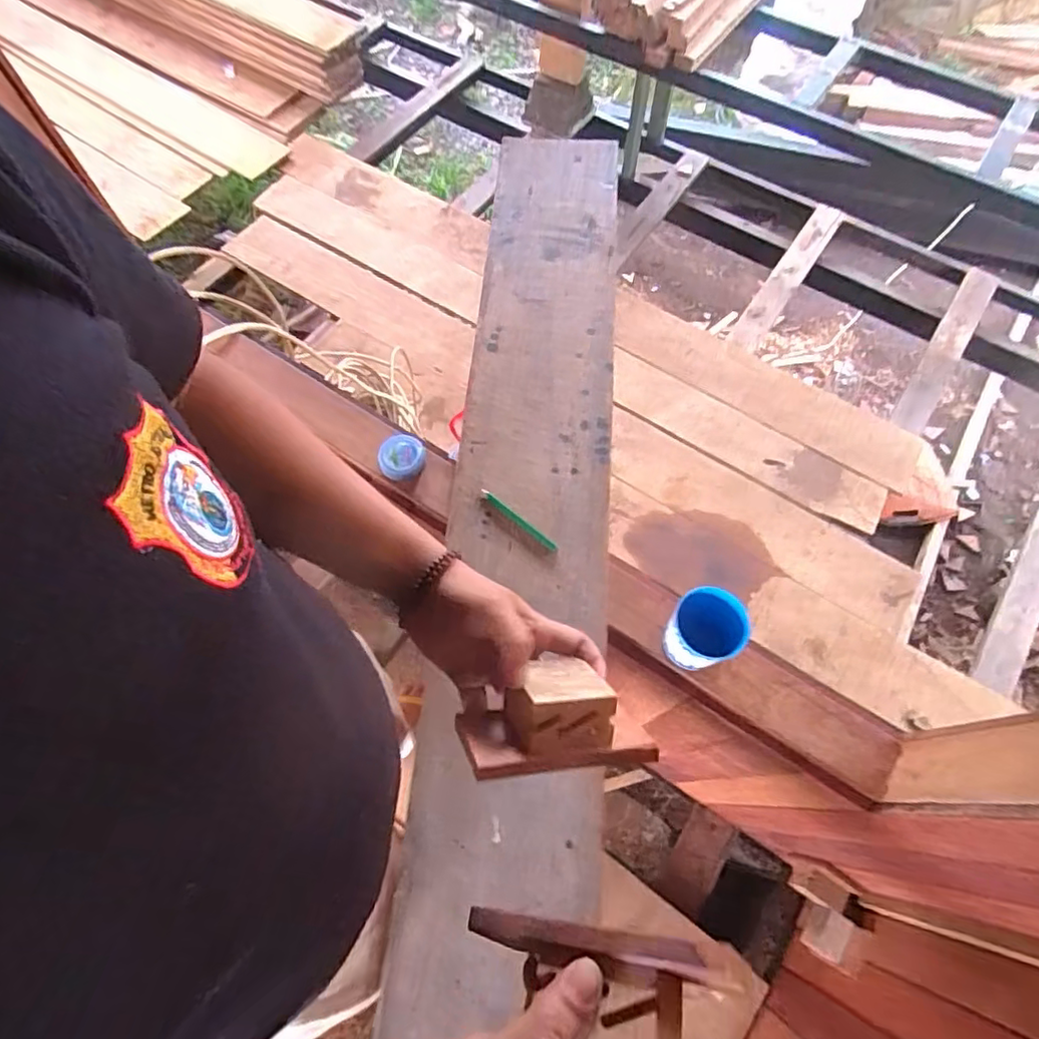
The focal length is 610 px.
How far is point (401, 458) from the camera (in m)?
0.75
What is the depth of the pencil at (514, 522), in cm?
70.4
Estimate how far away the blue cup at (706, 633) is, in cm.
63.6
